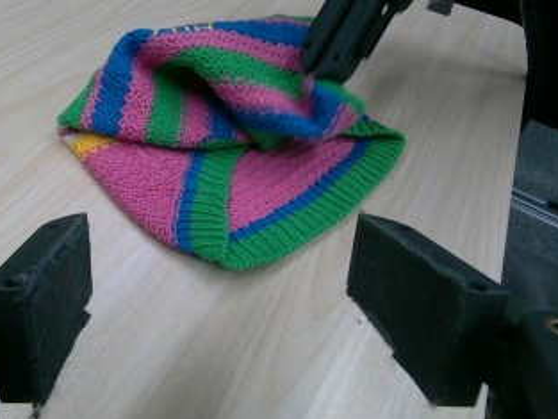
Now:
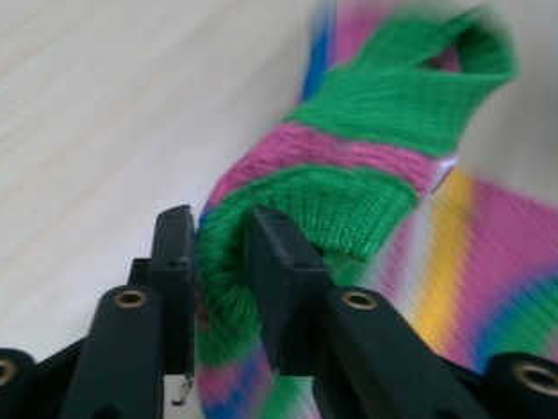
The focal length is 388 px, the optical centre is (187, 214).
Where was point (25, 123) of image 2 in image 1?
out of view
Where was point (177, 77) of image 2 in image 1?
[94, 20]
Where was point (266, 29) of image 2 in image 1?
out of view
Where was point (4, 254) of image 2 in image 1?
out of view
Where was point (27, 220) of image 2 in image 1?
out of view
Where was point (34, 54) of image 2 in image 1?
out of view
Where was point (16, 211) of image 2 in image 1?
out of view
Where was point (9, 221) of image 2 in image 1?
out of view
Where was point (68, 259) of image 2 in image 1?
out of view
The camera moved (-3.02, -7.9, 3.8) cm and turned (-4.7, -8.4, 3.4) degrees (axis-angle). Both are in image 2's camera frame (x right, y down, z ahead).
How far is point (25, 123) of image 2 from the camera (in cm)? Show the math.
Same point in image 1: out of view, so can't triangulate
Estimated depth ~ 23.1 cm
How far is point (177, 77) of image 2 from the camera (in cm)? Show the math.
Same point in image 1: (94, 20)
Lens distortion: small
Corrected for the turn = (94, 20) rotated by (4.7, 8.4, -3.4) degrees = (137, -11)
Shift in y = -11 - 77 = -88 px
Pixels from centre = -11 - 214 = -225 px
Depth = (focal length * move down - pixels from centre * move ahead) / shift = (388 * (-7.9) - (-225) * 3.8) / (-88) = (-3065.2 - (-855)) / (-88) = -2210.2 / (-88) = 25.1 cm
